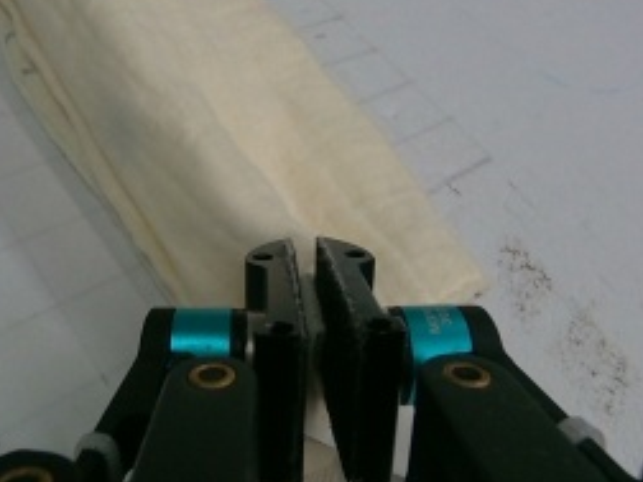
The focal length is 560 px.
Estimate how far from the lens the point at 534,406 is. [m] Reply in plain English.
Looking through the camera, the point at 534,406 is about 0.065 meters away.
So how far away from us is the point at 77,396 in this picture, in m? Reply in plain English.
Seen from the camera, the point at 77,396 lies at a depth of 0.107 meters.
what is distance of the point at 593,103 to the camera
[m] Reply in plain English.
From the lens, the point at 593,103 is about 0.234 meters away.
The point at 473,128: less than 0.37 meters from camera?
Yes.
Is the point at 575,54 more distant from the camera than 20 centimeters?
Yes.
